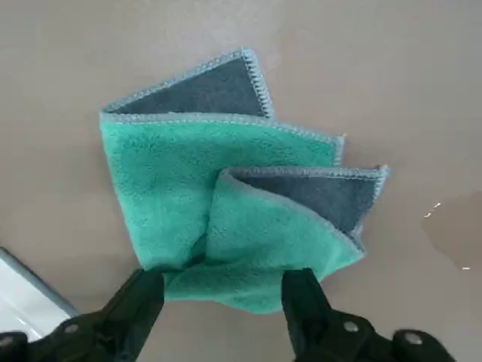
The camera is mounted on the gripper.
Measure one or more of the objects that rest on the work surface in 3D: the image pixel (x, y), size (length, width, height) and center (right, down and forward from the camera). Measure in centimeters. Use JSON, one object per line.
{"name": "green microfiber cloth", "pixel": [218, 193], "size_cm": [16.2, 13.3, 2.6], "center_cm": [-0.6, 1.0, 16.9]}

